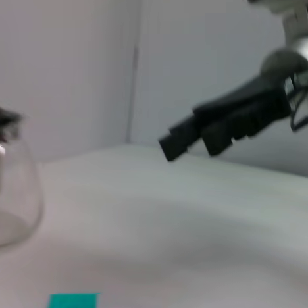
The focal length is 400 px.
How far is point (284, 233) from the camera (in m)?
0.47
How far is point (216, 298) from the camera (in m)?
0.32
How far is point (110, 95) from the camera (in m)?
0.78
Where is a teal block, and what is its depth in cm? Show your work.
Location: (72, 304)
Edges: (48, 304), (97, 304)
Apparent size = 97 − 48 = 49 px
Real size ≈ 3.2 cm
Depth = focal length × real size ÷ apparent size = 400 × 3.2 ÷ 49 = 26.1 cm
